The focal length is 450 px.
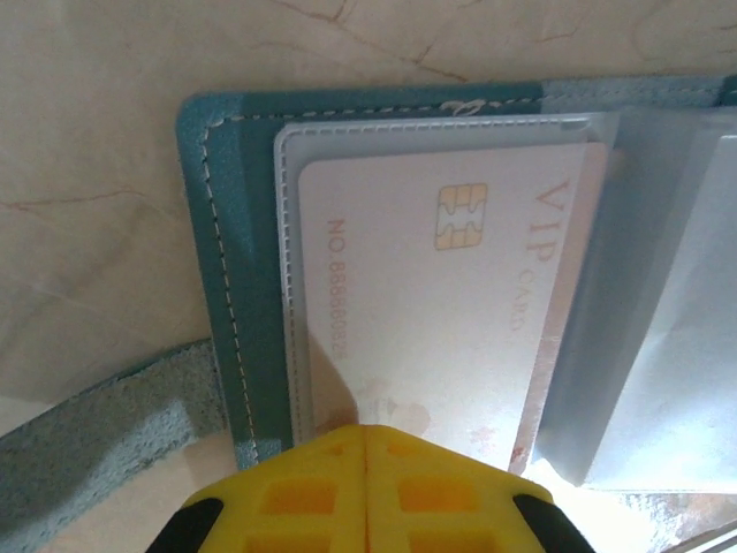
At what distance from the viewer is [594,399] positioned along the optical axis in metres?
0.107

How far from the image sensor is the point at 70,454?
0.260 ft

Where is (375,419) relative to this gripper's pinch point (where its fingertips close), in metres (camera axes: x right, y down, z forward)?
(0.002, -0.006, 0.000)

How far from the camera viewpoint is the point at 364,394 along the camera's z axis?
0.293 ft

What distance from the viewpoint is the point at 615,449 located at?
0.367 feet

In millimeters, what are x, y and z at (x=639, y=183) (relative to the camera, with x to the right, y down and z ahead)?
(52, -18, 83)

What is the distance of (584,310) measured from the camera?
0.331ft

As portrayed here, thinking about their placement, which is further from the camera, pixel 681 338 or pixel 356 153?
pixel 681 338

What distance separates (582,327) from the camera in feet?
0.338

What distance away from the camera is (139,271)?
0.072 m

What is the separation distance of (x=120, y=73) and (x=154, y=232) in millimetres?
23

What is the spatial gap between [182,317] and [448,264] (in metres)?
0.047

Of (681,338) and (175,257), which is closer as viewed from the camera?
(175,257)

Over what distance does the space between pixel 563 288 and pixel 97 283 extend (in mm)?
84

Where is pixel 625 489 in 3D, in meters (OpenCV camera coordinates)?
(0.071, 0.056, 0.120)

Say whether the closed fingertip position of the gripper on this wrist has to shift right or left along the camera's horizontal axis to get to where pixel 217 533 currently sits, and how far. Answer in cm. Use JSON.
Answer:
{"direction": "left", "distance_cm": 1.9}

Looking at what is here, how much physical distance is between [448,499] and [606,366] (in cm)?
5.4

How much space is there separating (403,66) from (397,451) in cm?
6.3

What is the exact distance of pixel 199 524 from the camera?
2.25 inches

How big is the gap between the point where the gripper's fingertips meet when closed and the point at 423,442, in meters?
0.018

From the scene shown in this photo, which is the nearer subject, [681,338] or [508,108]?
[508,108]

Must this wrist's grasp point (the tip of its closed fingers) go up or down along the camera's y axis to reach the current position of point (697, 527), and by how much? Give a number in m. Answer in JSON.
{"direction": "down", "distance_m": 0.078}

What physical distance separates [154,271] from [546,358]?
80 mm

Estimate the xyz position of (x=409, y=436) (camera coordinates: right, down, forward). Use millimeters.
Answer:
(9, 29, 82)

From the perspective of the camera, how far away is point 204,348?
8.1cm
